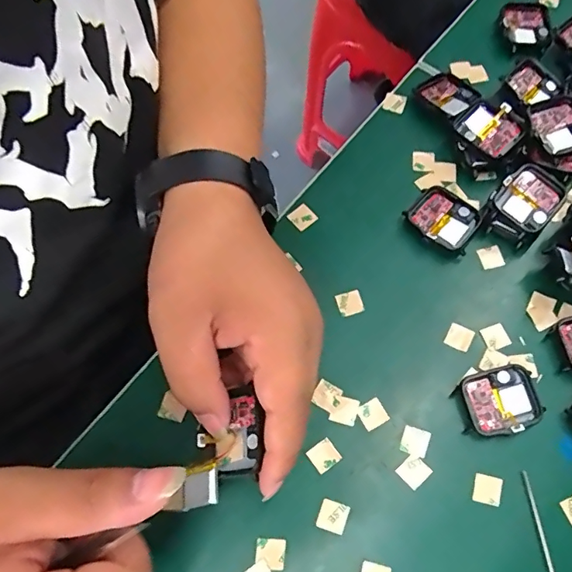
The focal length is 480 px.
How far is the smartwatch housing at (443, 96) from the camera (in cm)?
34.6
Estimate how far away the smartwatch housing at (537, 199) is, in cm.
31.6
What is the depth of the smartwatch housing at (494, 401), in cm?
28.2
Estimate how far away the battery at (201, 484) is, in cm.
23.3
